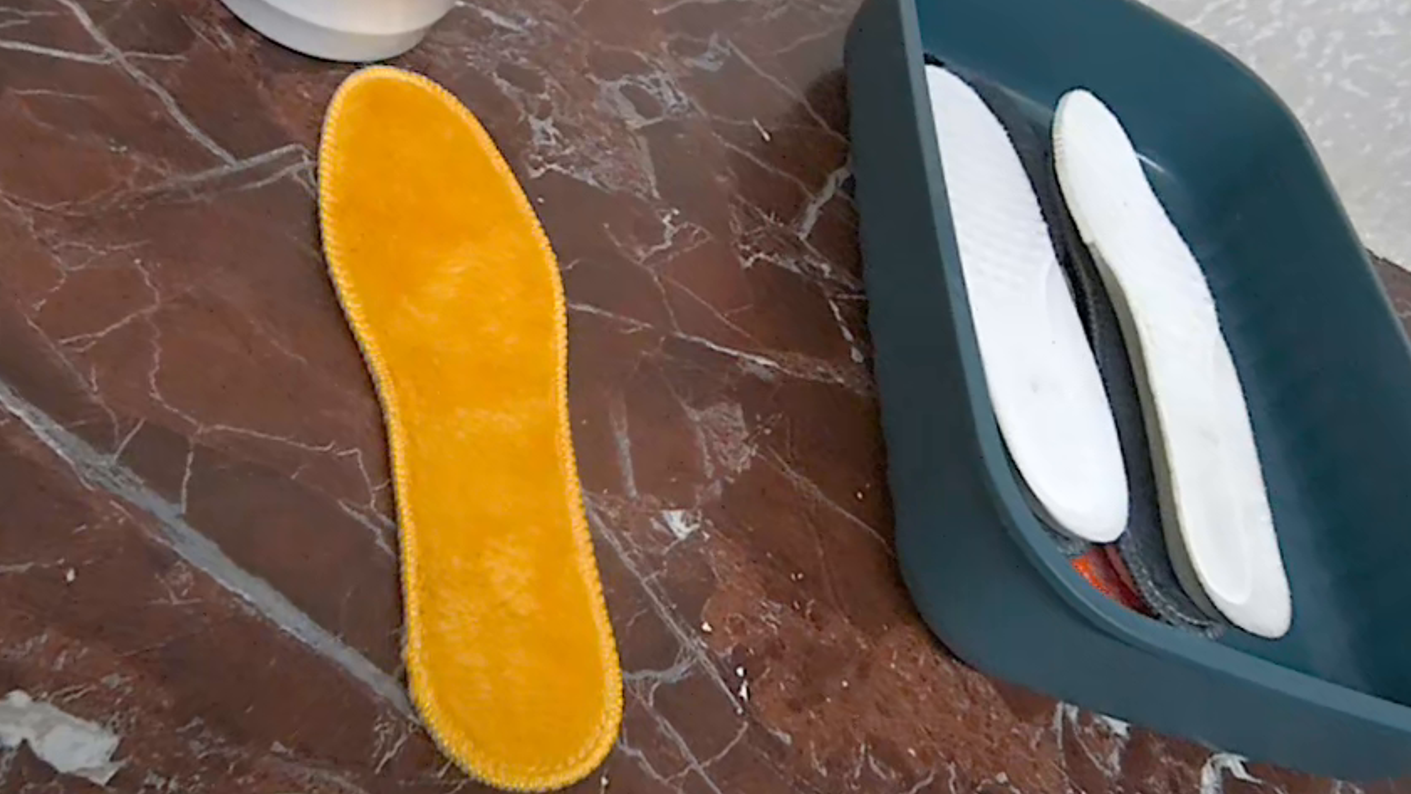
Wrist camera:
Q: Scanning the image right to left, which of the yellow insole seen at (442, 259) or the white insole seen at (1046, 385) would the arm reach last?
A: The yellow insole.
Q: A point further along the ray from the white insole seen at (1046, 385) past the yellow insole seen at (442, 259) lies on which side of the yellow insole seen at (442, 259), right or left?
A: Left.
